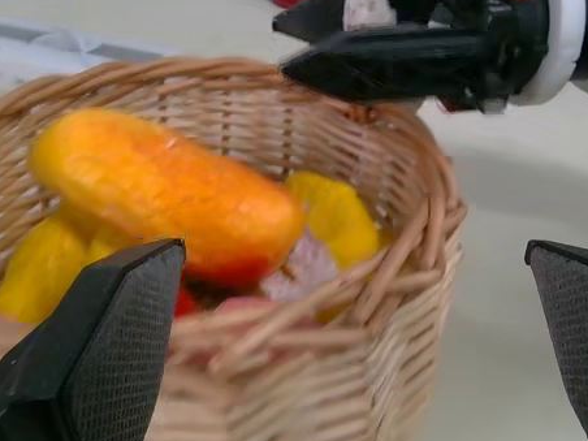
Find the distance between the point at <210, 390> and the camera. Reply in plain English.
From the lens, the point at <210, 390> is about 4.3 in away.
Estimate the real-world distance between the point at <4, 380> and the point at <359, 187>. Reply in plain English.
From the point at <4, 380> to the point at <359, 187> it is 7.7 in.
What's the camera depth reading for the point at <379, 152>? Reply in plain English.
The camera depth at the point at <379, 152> is 8.9 in.
Measure the point at <320, 99> to the point at <246, 66>, straight line. Reply in plain English.
The vector from the point at <320, 99> to the point at <246, 66> has a length of 1.6 in.
Are the camera and the point at <4, 380> separated by more than 4 in? Write 1 for yes and 0 for no.
0
depth of the point at <320, 99>
Reply in plain English.
Measured from the camera, the point at <320, 99> is 9.5 in away.
Estimate the distance between the camera and the point at <55, 160>. Reply in plain English.
The camera sees the point at <55, 160> at a depth of 7.6 in.
